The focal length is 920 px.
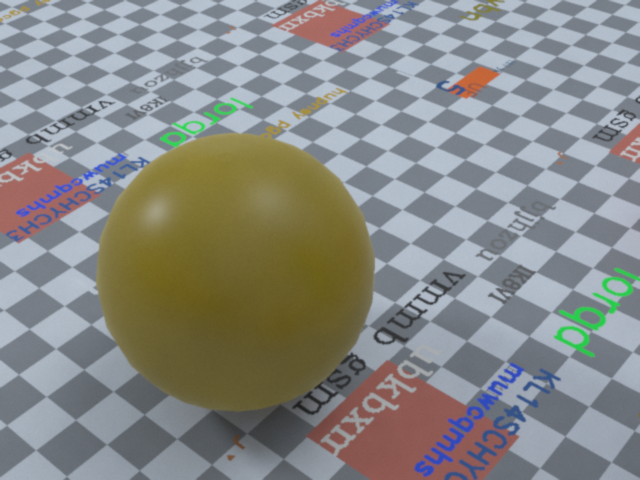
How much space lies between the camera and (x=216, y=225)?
20.8 cm

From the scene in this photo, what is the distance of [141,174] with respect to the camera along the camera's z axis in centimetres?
22.9

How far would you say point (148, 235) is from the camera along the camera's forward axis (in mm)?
212

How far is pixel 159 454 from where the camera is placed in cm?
24.2

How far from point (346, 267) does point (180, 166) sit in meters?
0.046

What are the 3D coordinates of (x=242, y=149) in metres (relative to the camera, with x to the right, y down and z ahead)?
(-0.019, -0.022, 0.223)

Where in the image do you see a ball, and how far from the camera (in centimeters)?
(235, 272), 20.6 centimeters

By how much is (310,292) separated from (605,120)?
0.199 meters

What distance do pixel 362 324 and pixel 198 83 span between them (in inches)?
7.66

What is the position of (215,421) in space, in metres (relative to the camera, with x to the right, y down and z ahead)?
(-0.028, 0.049, 0.250)

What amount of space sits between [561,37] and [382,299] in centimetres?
19.5

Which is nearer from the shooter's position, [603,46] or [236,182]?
[236,182]

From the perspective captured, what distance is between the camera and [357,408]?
0.252m

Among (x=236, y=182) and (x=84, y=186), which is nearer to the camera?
(x=236, y=182)

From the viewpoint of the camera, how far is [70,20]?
0.445 metres

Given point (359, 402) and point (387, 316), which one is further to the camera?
point (387, 316)

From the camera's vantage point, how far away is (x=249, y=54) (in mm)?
413

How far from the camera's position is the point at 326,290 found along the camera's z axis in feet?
0.705
